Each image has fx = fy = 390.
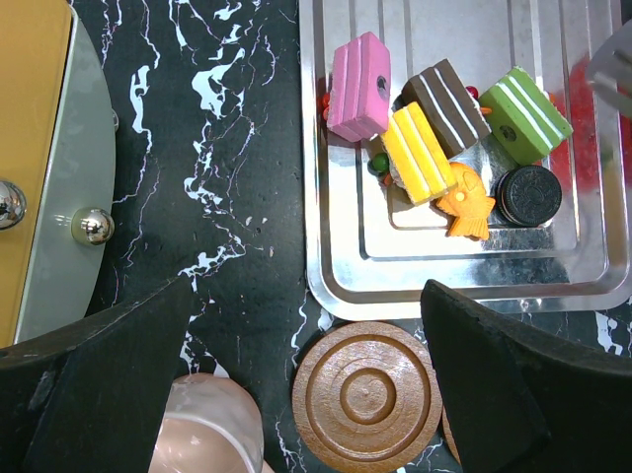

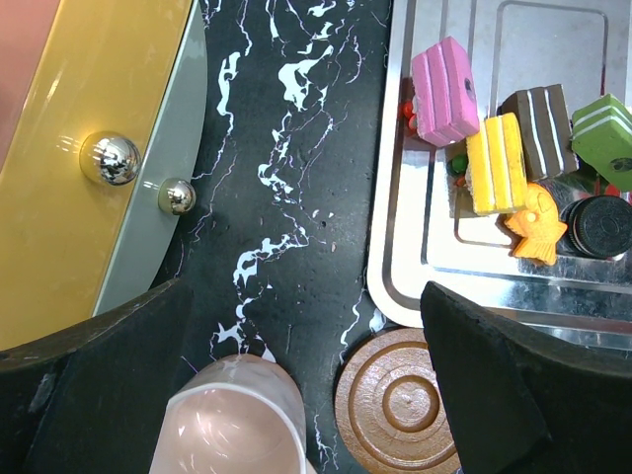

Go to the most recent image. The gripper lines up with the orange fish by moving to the right.
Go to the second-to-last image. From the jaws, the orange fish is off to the right as seen in the photo.
